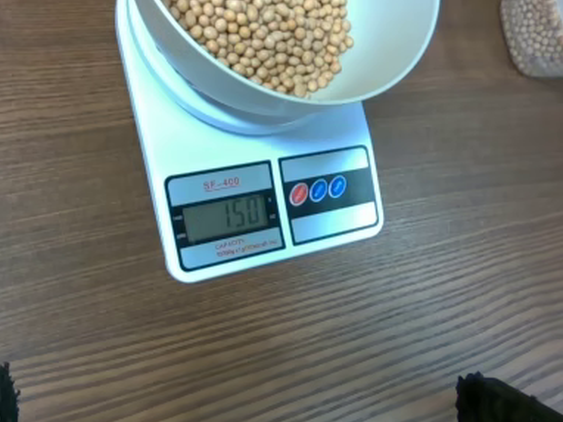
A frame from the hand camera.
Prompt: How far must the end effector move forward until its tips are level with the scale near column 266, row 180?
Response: approximately 206 mm

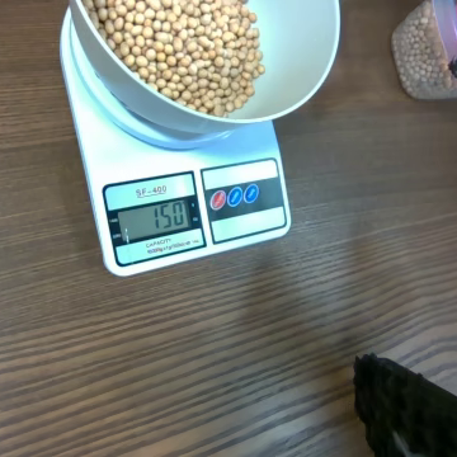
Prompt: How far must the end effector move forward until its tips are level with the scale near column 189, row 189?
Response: approximately 205 mm

